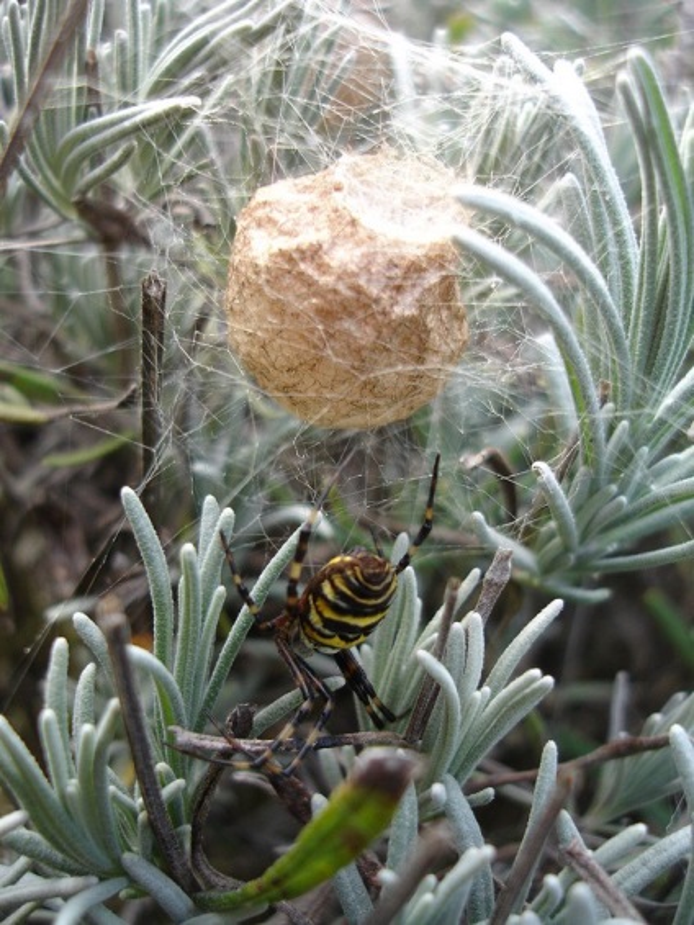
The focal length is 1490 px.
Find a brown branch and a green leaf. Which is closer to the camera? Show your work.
Brown branch: at (580, 762), depth: about 14.2 cm
Green leaf: at (328, 835), depth: about 11.8 cm
Depths: 11.8 < 14.2
Answer: green leaf
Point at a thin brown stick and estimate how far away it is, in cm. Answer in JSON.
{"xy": [151, 385], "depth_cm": 17.1}
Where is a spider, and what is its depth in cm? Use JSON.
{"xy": [331, 624], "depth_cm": 15.7}
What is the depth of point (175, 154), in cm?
18.2
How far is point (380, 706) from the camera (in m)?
0.156
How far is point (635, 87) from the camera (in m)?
0.146
